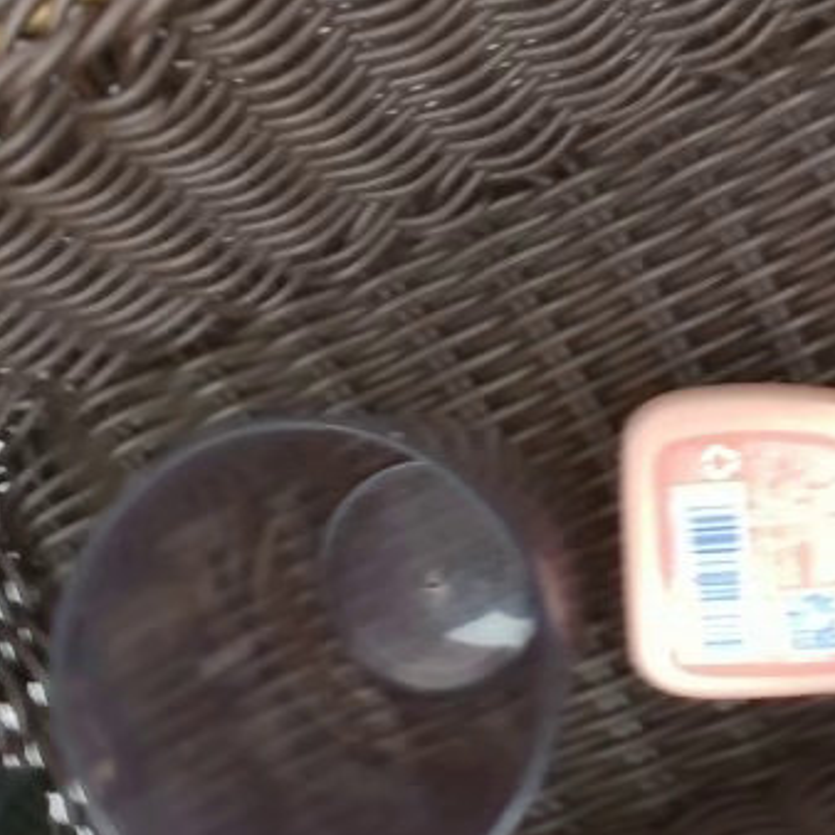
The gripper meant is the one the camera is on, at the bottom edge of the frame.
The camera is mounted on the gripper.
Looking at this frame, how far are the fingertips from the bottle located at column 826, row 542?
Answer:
13.8 centimeters
